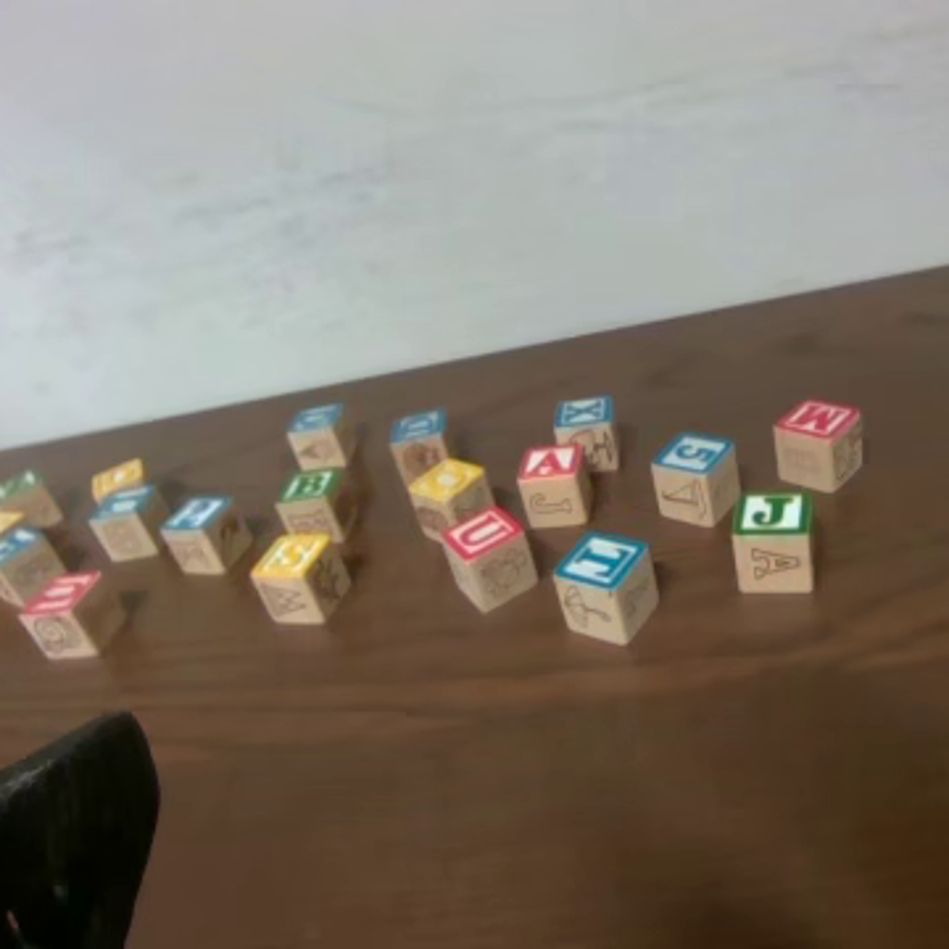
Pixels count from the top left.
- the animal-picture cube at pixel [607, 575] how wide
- ~4.4 cm
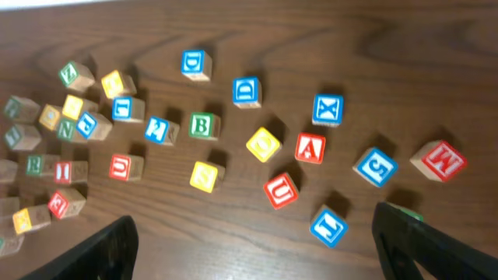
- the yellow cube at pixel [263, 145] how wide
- ~3.3 cm
